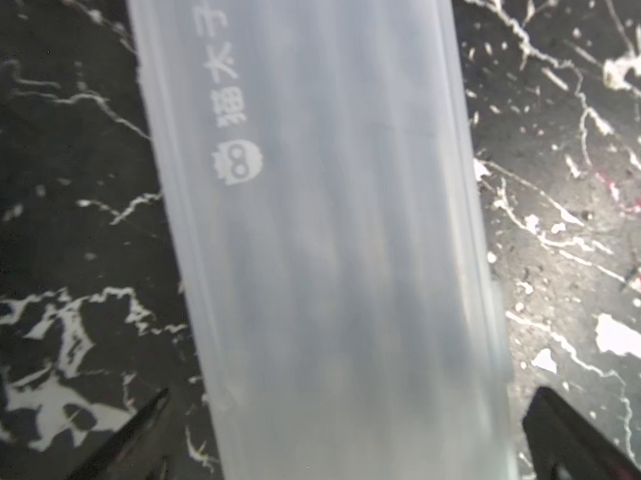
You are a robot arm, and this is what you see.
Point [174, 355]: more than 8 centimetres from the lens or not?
yes

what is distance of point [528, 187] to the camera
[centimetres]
It's 10 centimetres away.

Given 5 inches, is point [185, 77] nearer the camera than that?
yes

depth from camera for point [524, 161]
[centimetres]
Around 10 centimetres.

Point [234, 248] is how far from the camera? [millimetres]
Its depth is about 109 millimetres.

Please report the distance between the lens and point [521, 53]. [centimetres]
Its depth is about 10 centimetres.

